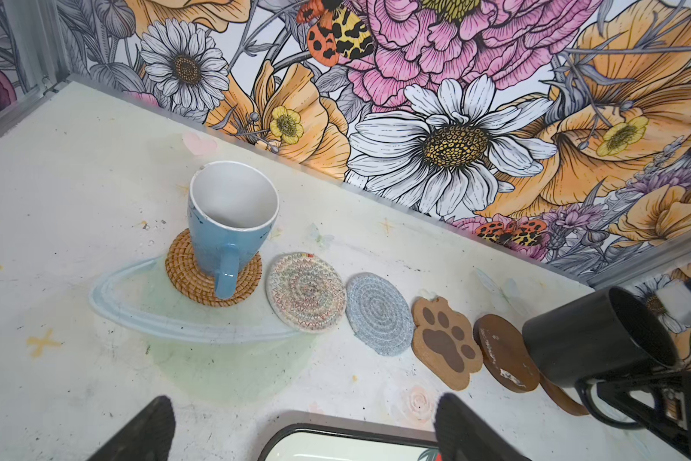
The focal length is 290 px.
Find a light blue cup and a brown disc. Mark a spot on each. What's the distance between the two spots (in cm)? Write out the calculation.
Light blue cup: pixel (232, 196), depth: about 31.0 cm
Brown disc: pixel (507, 360), depth: about 42.5 cm
Difference across the image: about 42.7 cm
Depth difference = 42.5 - 31.0 = 11.5 cm
Straight-line distance = sqrt(difference across the image^2 + depth difference^2) = sqrt(42.7^2 + 11.5^2) = 44.2 cm
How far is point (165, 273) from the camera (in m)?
0.316
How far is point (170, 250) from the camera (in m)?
0.326
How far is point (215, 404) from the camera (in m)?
0.265
